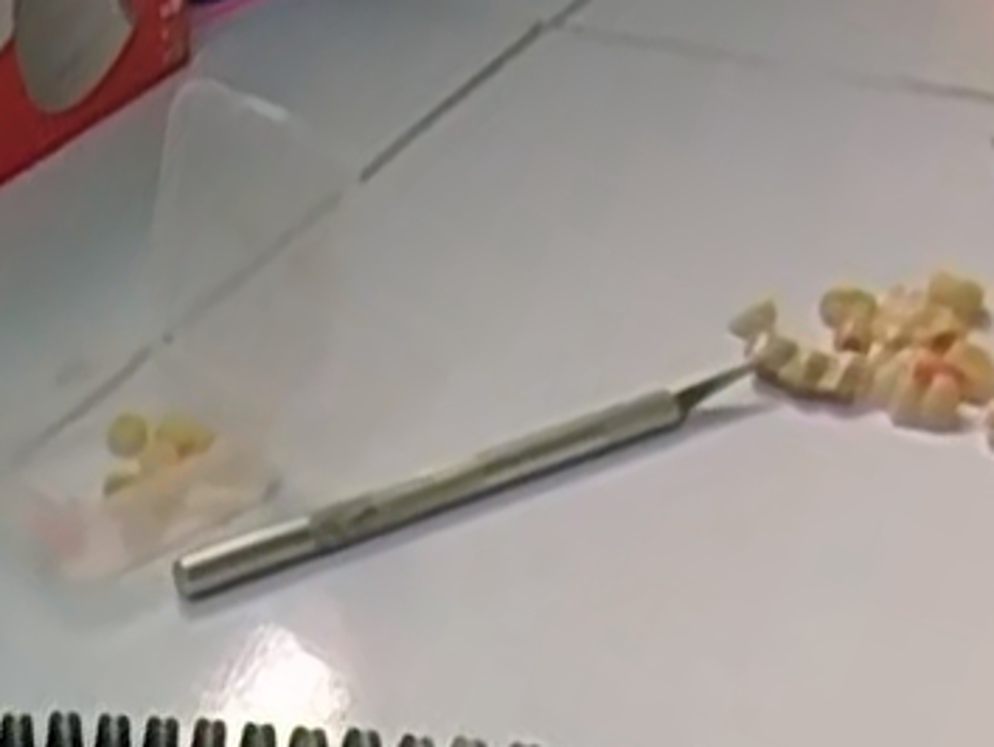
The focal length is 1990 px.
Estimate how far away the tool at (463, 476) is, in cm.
41.2
